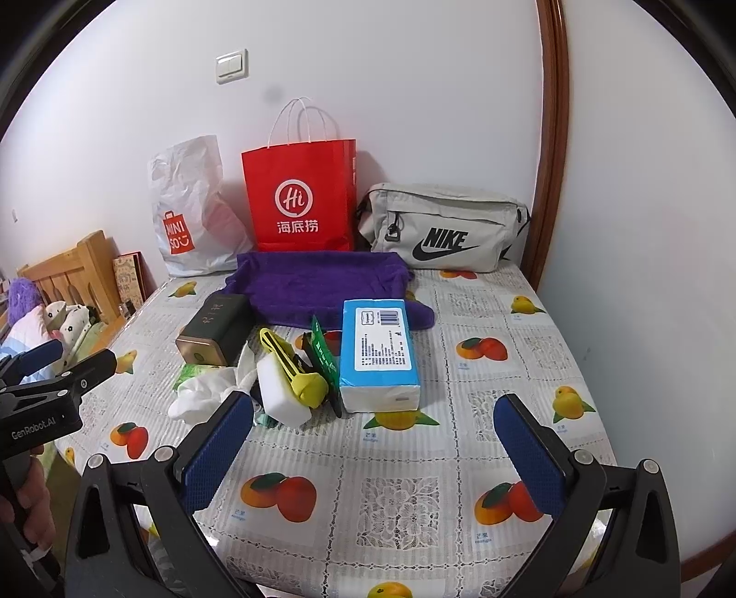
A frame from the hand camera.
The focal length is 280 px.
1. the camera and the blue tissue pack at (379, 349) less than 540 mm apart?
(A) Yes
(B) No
A
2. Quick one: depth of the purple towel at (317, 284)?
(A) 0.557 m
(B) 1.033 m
A
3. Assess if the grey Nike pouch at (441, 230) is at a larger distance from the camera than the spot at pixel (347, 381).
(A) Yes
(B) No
A
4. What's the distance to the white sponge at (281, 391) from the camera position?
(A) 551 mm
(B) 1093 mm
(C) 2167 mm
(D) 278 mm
D
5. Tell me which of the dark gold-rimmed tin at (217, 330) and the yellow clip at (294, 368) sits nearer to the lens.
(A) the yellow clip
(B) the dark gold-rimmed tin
A
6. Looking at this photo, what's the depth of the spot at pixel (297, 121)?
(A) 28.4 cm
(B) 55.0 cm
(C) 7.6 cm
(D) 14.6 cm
B
